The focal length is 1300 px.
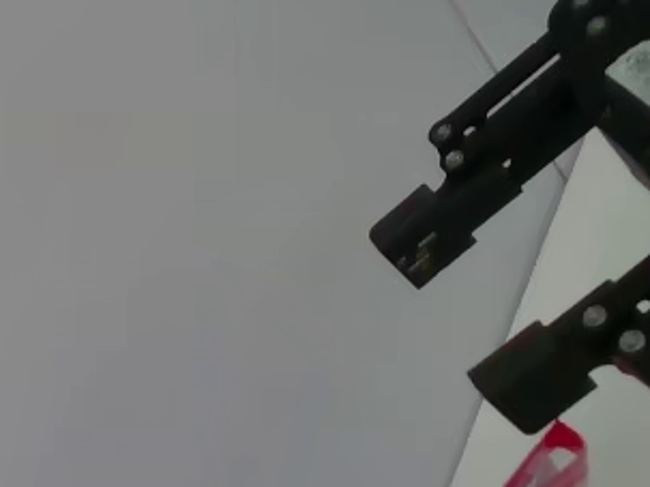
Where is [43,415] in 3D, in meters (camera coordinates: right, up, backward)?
(-0.091, -0.056, -0.420)

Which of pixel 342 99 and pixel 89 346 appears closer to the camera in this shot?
pixel 89 346

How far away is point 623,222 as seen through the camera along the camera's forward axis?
67.4 cm

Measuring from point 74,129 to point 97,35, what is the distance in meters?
0.039

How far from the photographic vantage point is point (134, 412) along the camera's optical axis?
17.75 inches

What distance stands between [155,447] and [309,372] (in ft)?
0.307

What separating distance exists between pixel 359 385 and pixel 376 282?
0.157ft

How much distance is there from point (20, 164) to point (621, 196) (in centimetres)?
36.4

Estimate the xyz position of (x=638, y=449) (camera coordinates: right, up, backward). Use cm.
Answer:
(12.7, -8.4, -55.7)

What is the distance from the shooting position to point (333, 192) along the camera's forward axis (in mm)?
560

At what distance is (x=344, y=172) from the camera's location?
56.8 cm

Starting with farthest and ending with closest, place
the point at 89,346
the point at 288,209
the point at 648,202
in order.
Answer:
the point at 648,202
the point at 288,209
the point at 89,346

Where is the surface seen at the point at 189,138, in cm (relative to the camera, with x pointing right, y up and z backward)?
(-5.1, 4.0, -49.3)

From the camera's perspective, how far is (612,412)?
0.580m

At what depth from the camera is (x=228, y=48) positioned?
0.519m

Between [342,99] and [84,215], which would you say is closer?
[84,215]

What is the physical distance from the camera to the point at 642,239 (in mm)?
657

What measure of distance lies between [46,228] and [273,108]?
0.137 m

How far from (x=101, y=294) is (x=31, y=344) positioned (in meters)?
0.036

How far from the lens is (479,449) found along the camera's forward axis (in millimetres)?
605

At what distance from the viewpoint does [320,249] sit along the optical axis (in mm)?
547

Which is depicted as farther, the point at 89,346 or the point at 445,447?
the point at 445,447

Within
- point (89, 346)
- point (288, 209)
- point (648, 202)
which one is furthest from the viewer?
point (648, 202)
